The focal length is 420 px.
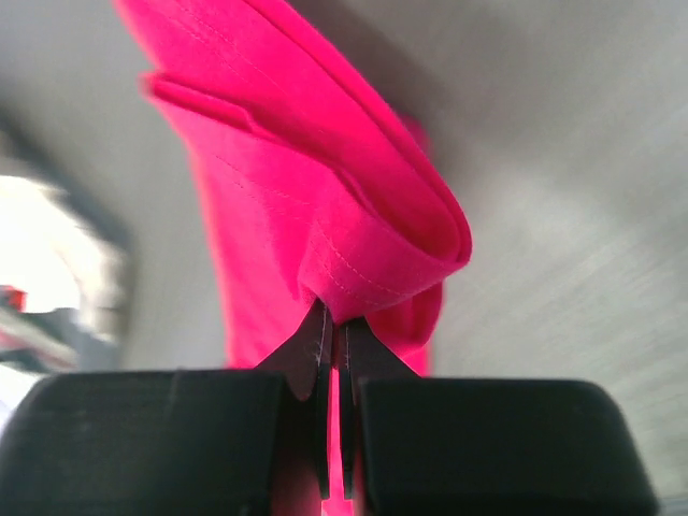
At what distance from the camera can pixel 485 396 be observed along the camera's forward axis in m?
0.034

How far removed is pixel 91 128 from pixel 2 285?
299 millimetres

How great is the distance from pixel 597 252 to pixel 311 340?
0.578ft

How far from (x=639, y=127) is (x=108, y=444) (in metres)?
0.216

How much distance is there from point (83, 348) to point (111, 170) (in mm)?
409

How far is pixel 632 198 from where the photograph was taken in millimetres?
192

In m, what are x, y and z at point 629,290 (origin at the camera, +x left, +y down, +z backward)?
(-0.145, 0.017, -0.213)

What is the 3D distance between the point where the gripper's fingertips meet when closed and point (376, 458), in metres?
0.117

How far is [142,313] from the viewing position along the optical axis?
1.659ft

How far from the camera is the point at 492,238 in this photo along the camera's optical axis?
0.773 ft

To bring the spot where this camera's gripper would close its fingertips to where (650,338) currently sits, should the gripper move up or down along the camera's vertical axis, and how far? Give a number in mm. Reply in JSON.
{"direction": "down", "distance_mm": 24}

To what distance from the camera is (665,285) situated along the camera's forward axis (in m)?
0.203

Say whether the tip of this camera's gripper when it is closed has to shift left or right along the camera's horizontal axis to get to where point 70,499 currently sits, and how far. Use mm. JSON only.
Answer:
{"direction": "left", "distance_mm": 16}

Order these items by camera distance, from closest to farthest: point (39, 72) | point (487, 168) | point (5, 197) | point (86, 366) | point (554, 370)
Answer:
point (487, 168), point (554, 370), point (39, 72), point (5, 197), point (86, 366)

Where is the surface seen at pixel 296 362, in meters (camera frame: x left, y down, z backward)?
(0.010, 0.022, -0.087)

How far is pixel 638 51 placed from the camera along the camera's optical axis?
0.166 meters

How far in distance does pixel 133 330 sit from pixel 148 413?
581 mm

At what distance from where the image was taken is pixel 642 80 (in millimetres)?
170

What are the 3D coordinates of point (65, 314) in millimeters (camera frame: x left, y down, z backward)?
(426, 87, -633)

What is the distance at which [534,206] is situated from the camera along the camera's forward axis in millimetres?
216

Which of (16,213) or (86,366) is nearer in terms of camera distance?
(16,213)

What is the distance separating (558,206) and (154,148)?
304 millimetres

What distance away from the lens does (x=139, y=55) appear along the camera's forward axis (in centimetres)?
30.3

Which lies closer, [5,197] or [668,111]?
[668,111]

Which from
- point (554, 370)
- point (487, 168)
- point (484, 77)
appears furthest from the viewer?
point (554, 370)

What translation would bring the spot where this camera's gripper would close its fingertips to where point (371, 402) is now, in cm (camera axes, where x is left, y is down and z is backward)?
(-0.5, -0.6, 11.4)

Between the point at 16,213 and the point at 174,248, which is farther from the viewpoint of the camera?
the point at 16,213
